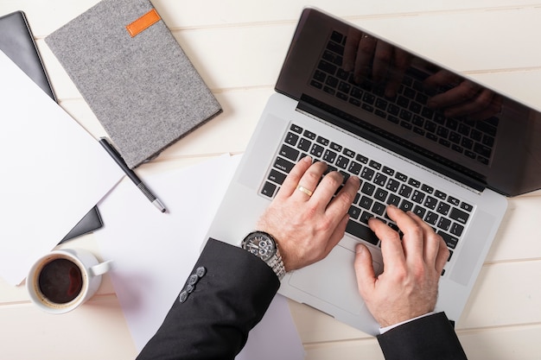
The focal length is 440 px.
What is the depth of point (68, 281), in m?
0.720
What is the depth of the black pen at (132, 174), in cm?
80.0
